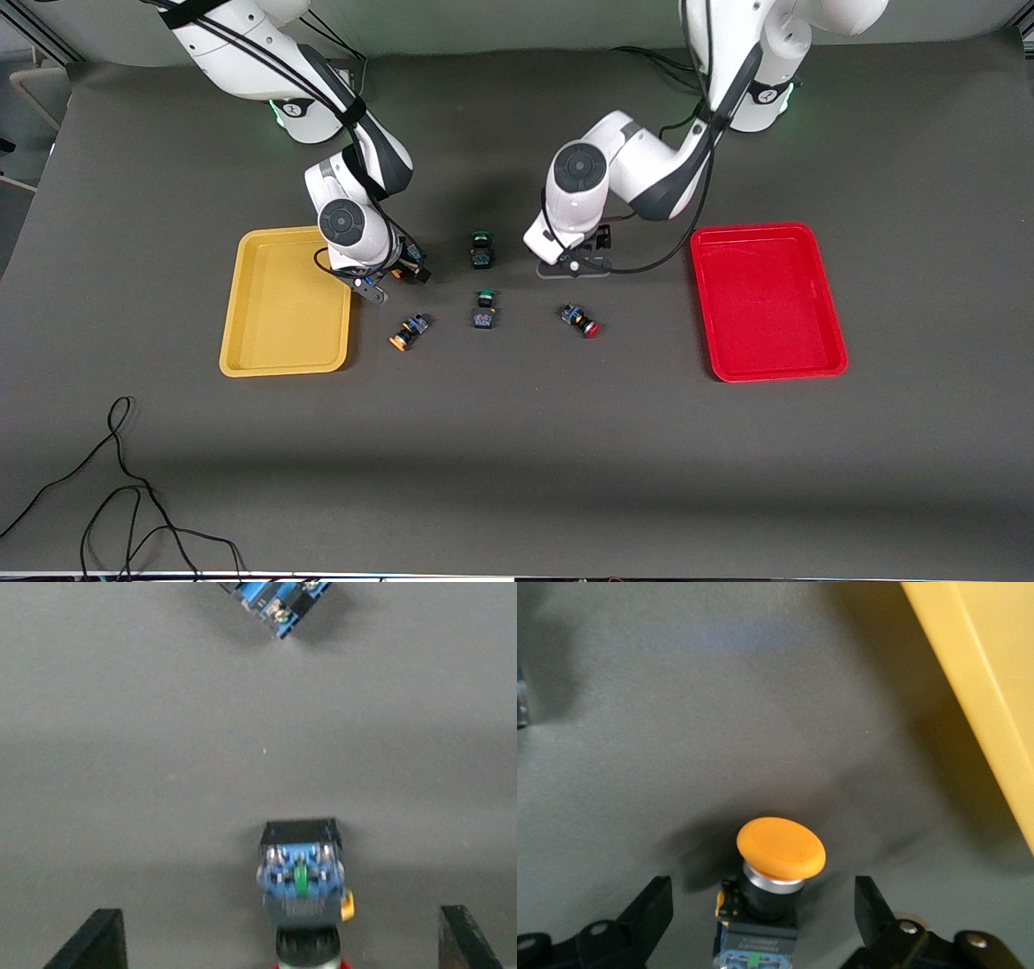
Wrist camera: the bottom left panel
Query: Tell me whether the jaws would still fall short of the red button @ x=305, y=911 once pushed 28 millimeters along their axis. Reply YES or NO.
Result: YES
